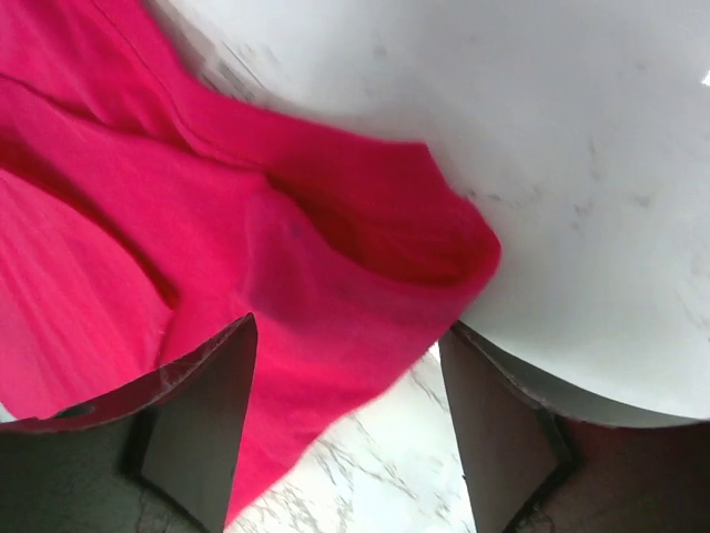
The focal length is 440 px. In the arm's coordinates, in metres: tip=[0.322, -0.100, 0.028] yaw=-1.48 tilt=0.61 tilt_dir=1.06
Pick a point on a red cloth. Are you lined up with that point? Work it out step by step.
Red cloth: pixel (171, 208)
Where the gripper would land if lowered straight down: (351, 323)
Offset right in the image ≈ -0.088 m
Offset up in the image ≈ 0.023 m
Image right, in the arm's axes = (cos(yaw), sin(yaw)) = (cos(-1.48), sin(-1.48)) = (0.091, -0.996)
Image up, in the arm's axes = (-sin(yaw), cos(yaw)) = (0.996, 0.091)
Move = offset right × image right + offset up × image up = -0.088 × (0.091, -0.996) + 0.023 × (0.996, 0.091) = (0.015, 0.090) m
Target = tip + move = (0.322, -0.100) + (0.015, 0.090) = (0.337, -0.010) m
Distance to move = √(0.015² + 0.090²) = 0.091 m
Lined up (within 0.02 m)? 0.091 ≥ 0.02, so no
